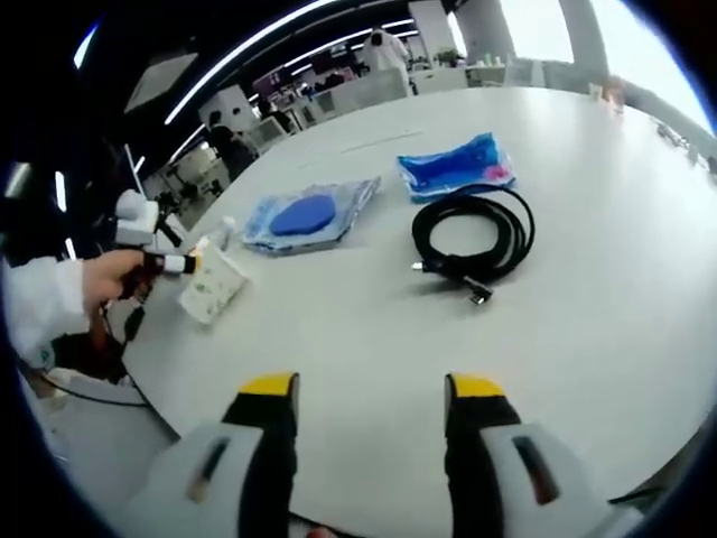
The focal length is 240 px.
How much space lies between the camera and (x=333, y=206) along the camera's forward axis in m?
0.290

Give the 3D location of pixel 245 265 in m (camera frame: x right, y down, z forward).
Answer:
(-0.175, -0.010, 0.303)

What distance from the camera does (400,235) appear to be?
22.7 centimetres

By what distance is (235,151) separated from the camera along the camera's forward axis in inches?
114.58

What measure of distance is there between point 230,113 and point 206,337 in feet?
19.842

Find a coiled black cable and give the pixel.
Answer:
(471, 241)

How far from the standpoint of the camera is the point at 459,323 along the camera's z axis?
0.151 metres

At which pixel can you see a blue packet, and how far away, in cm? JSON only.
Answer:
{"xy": [454, 168], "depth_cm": 25.5}

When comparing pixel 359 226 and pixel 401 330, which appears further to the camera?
pixel 359 226

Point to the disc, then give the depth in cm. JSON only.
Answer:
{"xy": [308, 213], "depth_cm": 30.0}

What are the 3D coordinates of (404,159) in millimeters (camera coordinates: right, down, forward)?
(45, -139, 265)

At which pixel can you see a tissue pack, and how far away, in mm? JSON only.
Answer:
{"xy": [211, 286], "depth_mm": 234}

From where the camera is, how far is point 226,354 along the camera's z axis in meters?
0.205

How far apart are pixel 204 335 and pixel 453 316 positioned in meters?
0.286

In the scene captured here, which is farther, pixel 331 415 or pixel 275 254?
pixel 275 254

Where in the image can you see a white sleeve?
[67, 294]

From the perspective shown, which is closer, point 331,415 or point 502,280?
point 331,415

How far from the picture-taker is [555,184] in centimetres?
19.9

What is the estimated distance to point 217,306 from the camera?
0.813 feet

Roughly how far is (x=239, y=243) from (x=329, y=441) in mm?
347

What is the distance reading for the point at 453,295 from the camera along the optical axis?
16.6 cm

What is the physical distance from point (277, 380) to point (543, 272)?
0.192 metres
